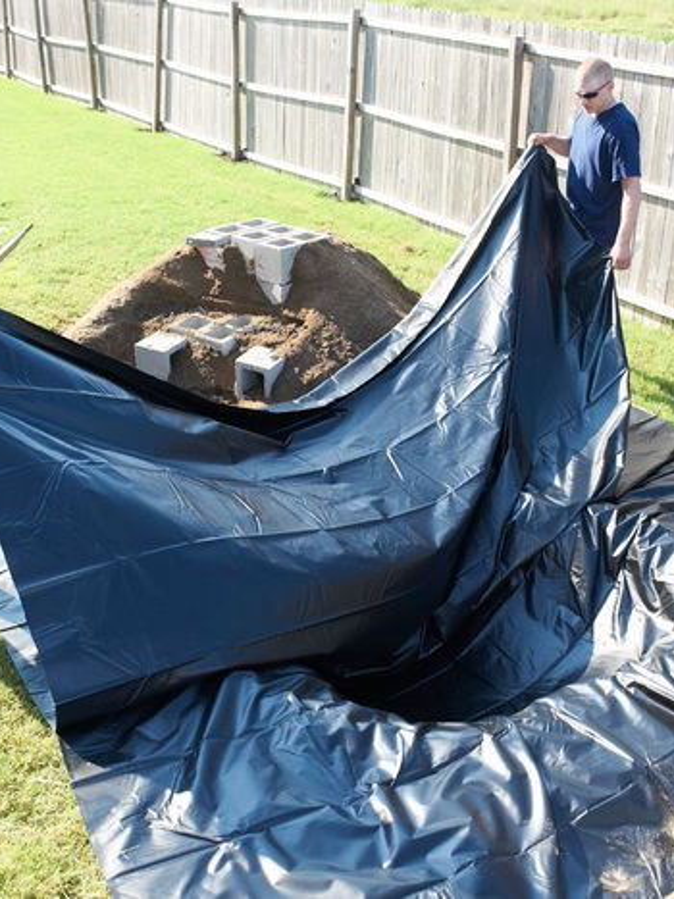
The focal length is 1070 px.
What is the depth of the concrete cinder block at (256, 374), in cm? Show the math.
Edge pixels: (263, 346), (263, 399)
True size ≈ 31.9 cm
Size in pixels = 399 - 346 = 53 px
Distance = focal length × true size / size in pixels = 1070 × 31.9 / 53 = 644.0 cm
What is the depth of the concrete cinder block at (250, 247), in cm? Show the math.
Edge pixels: (267, 229), (247, 268)
True size ≈ 28.5 cm
Size in pixels = √((267 - 247)² + (268 - 229)²) = 44 px
Distance = focal length × true size / size in pixels = 1070 × 28.5 / 44 = 693.1 cm
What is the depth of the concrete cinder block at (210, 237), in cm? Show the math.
Edge pixels: (186, 236), (228, 235)
True size ≈ 27.9 cm
Size in pixels = √((228 - 186)² + (236 - 235)²) = 42 px
Distance = focal length × true size / size in pixels = 1070 × 27.9 / 42 = 710.8 cm
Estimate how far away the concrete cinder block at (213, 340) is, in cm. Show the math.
Edge pixels: (200, 327), (236, 348)
True size ≈ 26.4 cm
Size in pixels = √((236 - 200)² + (348 - 327)²) = 42 px
Distance = focal length × true size / size in pixels = 1070 × 26.4 / 42 = 672.6 cm
